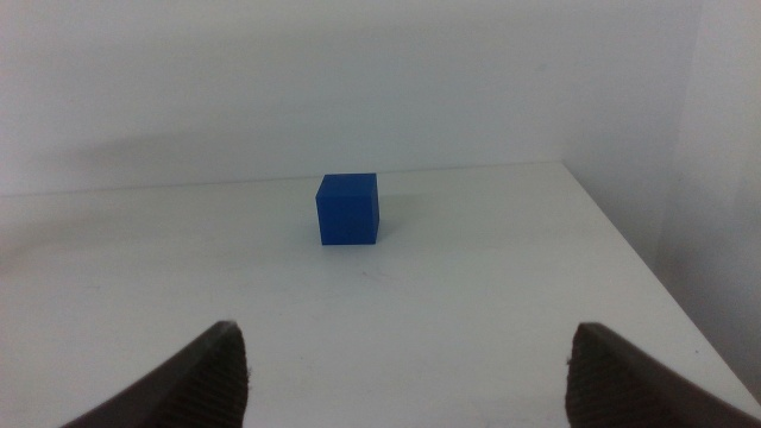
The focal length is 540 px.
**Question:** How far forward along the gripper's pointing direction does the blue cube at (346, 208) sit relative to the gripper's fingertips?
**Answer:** 0.347 m forward.

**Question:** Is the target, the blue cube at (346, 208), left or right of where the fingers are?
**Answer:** Pretty sure it's left.

